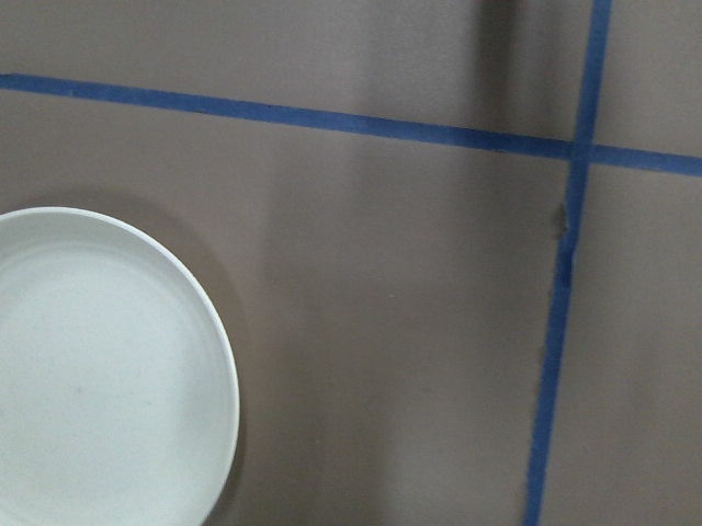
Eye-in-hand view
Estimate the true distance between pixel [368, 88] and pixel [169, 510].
0.257 meters
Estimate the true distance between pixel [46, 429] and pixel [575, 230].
0.317 meters
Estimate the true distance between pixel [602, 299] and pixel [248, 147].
0.208 meters
